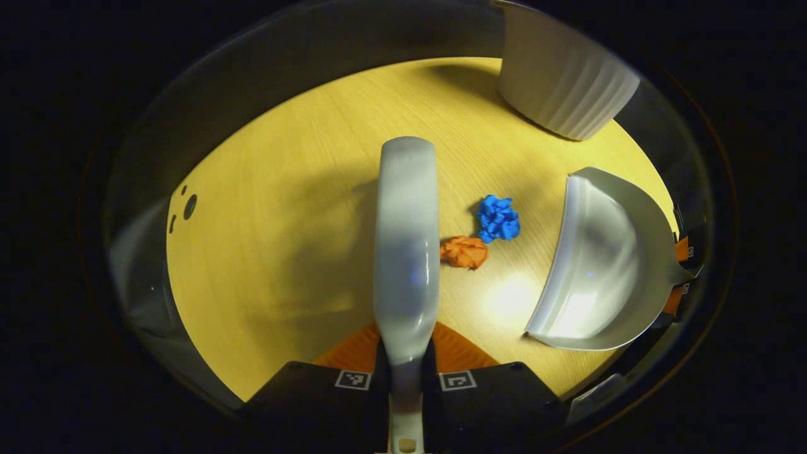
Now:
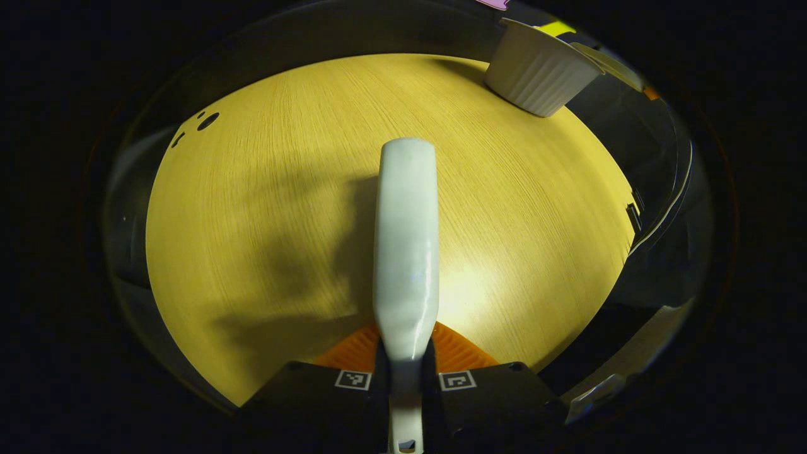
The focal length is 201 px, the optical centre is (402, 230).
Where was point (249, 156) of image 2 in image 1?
[254, 286]
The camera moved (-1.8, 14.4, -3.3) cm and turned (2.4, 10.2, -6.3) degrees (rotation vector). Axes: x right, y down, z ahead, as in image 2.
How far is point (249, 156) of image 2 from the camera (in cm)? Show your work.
Same point in image 1: (254, 286)
Lens distortion: too large to triangulate
Depth by eye ≈ 15.9 cm
